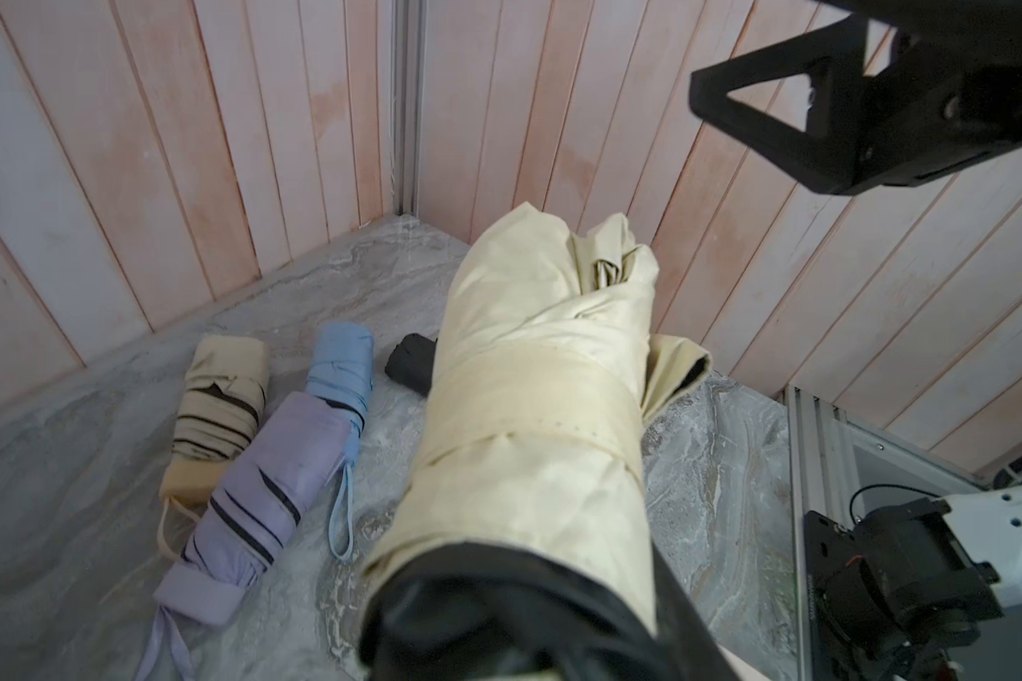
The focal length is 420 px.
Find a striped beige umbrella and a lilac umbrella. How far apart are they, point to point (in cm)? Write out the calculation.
Striped beige umbrella: at (221, 399), depth: about 38.0 cm
Lilac umbrella: at (250, 489), depth: about 31.6 cm
Difference across the image: about 8.8 cm
Depth difference = 38.0 - 31.6 = 6.4 cm
Straight-line distance = sqrt(difference across the image^2 + depth difference^2) = sqrt(8.8^2 + 6.4^2) = 10.9 cm
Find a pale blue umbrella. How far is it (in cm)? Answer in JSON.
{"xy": [344, 372], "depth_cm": 42.8}
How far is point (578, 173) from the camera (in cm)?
62.5
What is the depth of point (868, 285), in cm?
55.5
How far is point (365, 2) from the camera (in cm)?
53.9
